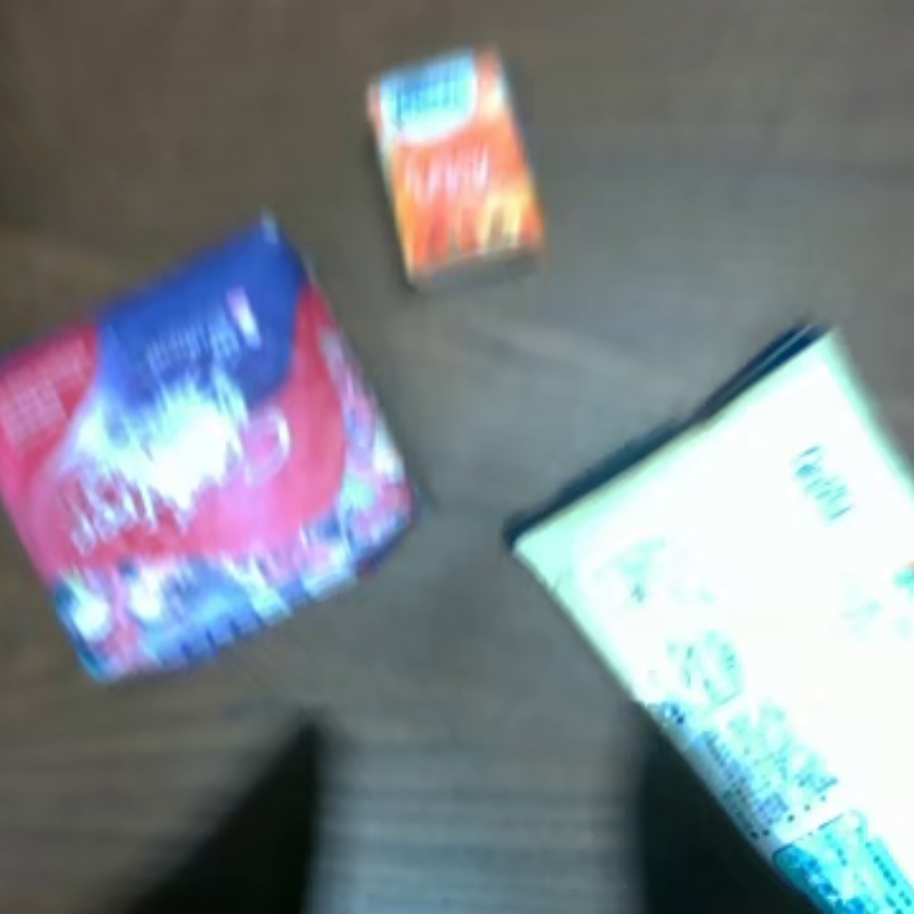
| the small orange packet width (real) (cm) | 5 |
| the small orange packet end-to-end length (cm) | 8 |
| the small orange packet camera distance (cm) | 31 |
